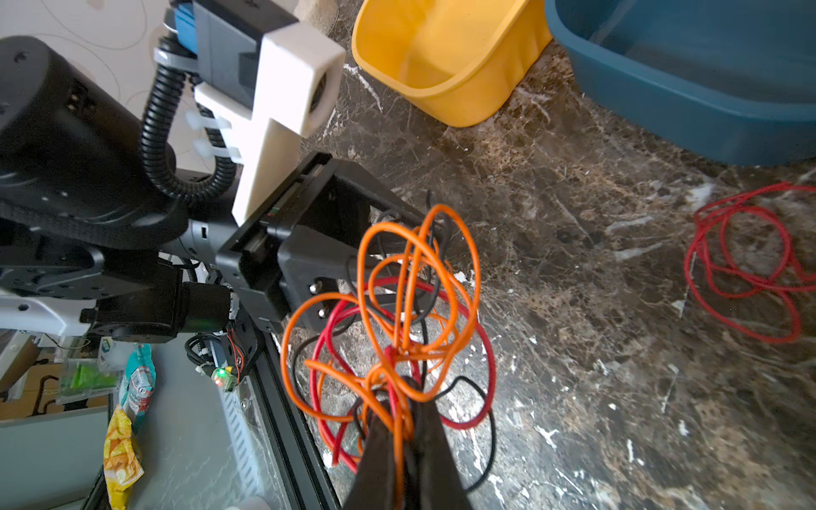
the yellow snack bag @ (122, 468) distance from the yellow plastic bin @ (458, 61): 751 mm
